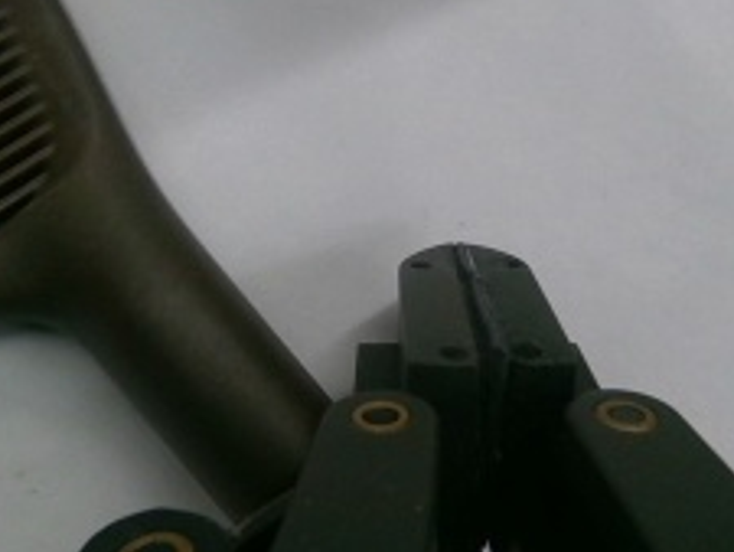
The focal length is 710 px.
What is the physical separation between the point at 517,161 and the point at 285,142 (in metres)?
0.044

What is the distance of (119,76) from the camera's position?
4.27 inches

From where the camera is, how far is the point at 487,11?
0.459 feet

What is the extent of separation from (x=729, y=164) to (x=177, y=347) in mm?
124

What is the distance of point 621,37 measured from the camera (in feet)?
0.498

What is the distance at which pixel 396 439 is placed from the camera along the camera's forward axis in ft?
0.220

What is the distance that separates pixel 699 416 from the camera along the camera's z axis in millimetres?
127

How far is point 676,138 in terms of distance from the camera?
0.485ft

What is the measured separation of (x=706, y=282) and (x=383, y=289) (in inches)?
2.73

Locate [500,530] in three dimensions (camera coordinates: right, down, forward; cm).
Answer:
(1.5, 2.9, 7.9)

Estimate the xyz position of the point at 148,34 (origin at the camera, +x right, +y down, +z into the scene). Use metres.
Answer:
(-0.034, -0.038, 0.112)

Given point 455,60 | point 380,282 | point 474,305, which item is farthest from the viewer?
point 455,60

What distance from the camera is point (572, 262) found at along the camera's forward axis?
12.8cm

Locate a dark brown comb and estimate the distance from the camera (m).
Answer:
(4, 217), 0.091 m

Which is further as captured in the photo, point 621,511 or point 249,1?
point 249,1

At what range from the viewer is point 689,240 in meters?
0.140

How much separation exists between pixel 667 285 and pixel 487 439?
0.074 m

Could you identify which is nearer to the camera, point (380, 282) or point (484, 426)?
point (484, 426)
